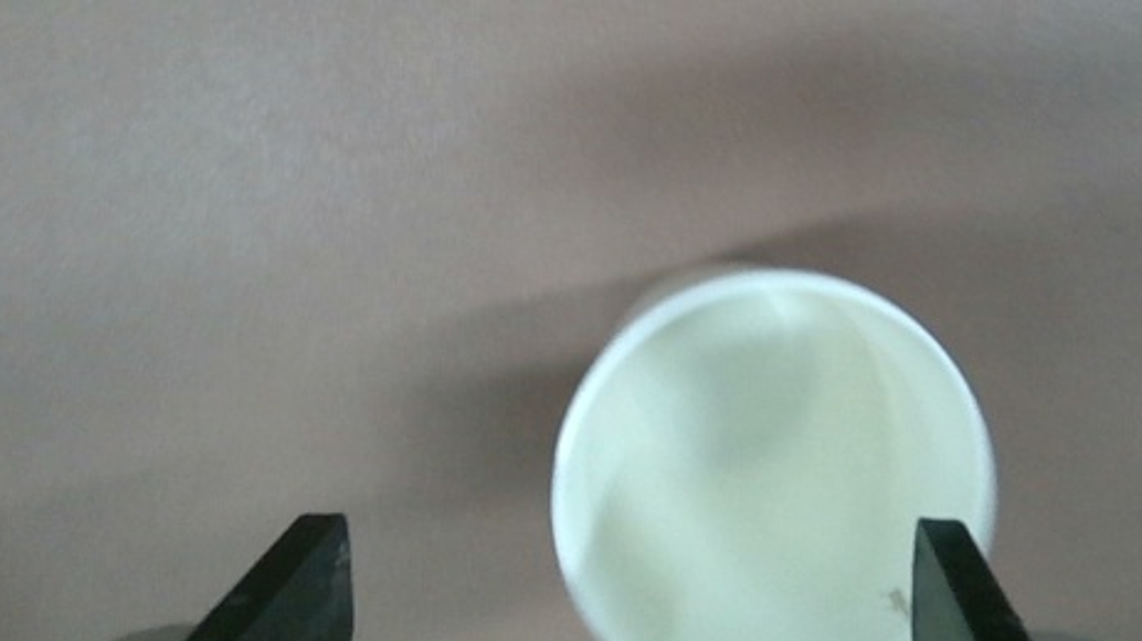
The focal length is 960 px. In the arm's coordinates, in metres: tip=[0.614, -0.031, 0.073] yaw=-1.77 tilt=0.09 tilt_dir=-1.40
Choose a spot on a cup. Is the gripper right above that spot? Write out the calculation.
Cup: at (768, 425)
Where the gripper would land: (626, 467)
Offset right in the picture ≈ 0.035 m
Offset up in the picture ≈ 0.003 m
Picture right, in the arm's axes = (cos(yaw), sin(yaw)) = (cos(-1.77), sin(-1.77)) = (-0.198, -0.980)
Picture up, in the arm's axes = (-sin(yaw), cos(yaw)) = (0.980, -0.198)
Move = offset right × picture right + offset up × picture up = 0.035 × (-0.198, -0.980) + 0.003 × (0.980, -0.198) = (-0.004, -0.035) m
Goal = tip + move = (0.614, -0.031) + (-0.004, -0.035) = (0.610, -0.066) m
Length of the move = √((-0.004)² + (-0.035)²) = 0.035 m
Lined up (within 0.02 m)? 0.035 ≥ 0.02, so no
